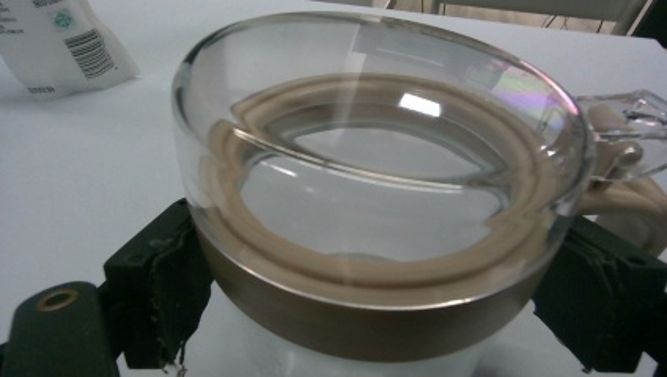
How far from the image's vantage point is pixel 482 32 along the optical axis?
0.352m

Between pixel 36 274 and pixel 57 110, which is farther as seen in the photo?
pixel 57 110

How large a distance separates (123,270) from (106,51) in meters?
0.270

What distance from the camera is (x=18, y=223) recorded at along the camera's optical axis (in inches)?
7.25

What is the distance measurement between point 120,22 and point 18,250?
298 mm

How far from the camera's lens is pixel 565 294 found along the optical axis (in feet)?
0.241

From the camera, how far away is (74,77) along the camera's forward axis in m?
0.259

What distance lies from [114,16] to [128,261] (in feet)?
1.407

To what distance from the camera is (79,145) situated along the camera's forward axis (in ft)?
0.752

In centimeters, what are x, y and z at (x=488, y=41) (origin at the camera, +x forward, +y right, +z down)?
(33.6, 15.5, -14.6)

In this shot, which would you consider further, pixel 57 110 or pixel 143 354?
pixel 57 110

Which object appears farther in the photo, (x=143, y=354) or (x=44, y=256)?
(x=44, y=256)

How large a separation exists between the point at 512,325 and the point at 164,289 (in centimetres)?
14.1

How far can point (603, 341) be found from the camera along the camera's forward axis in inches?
2.63

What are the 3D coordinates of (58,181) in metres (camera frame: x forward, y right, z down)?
(0.206, -0.166, -0.005)

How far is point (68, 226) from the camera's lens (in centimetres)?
18.3

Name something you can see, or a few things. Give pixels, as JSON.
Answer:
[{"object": "glass jar", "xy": [378, 195]}]

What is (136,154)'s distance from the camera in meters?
0.223
